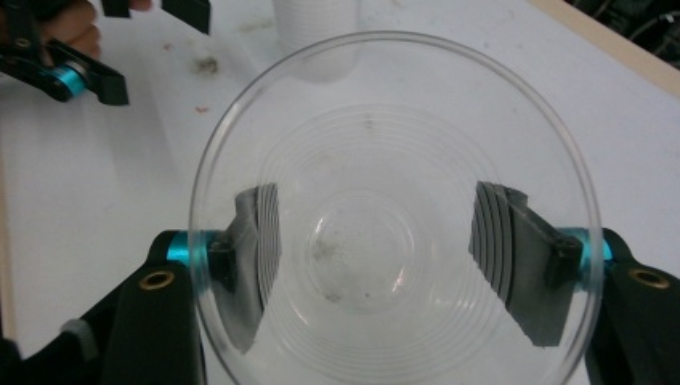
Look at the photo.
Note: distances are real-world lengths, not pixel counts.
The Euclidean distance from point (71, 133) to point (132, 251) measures 12.7 cm.
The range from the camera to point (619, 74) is 31.3 cm.
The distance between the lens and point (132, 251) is 22.2 cm.
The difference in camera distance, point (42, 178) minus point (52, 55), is 6.3 cm.
